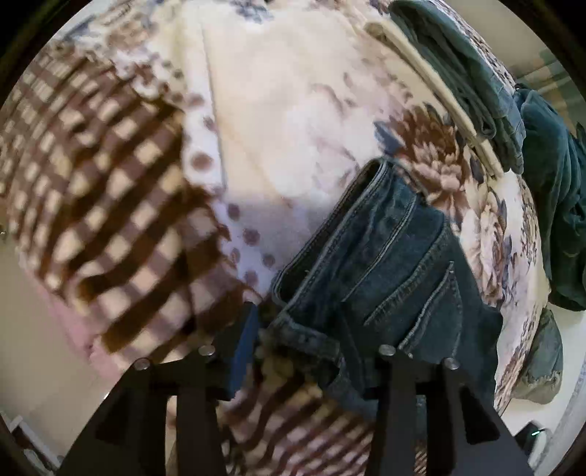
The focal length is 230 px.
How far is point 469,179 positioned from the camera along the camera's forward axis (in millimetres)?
229

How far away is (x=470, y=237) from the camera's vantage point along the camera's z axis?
0.219 m

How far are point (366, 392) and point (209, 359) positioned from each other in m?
0.055

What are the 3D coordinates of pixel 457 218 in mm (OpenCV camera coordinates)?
(189, -33, 212)

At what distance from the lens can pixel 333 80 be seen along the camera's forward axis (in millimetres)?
159

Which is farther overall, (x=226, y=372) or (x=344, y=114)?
(x=344, y=114)

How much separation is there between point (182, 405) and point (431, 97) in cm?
36.9

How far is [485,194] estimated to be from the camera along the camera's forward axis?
0.797ft

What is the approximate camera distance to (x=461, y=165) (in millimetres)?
225

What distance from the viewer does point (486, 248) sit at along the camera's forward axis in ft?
0.770

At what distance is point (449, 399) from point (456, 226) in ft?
0.741

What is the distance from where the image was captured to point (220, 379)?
0.061 meters

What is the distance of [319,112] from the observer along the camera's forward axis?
15.3cm

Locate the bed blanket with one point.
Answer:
[278, 110]

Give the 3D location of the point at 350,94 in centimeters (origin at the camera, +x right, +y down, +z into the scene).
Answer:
(5.0, -13.6, 16.5)

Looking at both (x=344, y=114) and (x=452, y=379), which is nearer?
(x=452, y=379)

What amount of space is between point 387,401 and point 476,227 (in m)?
0.284
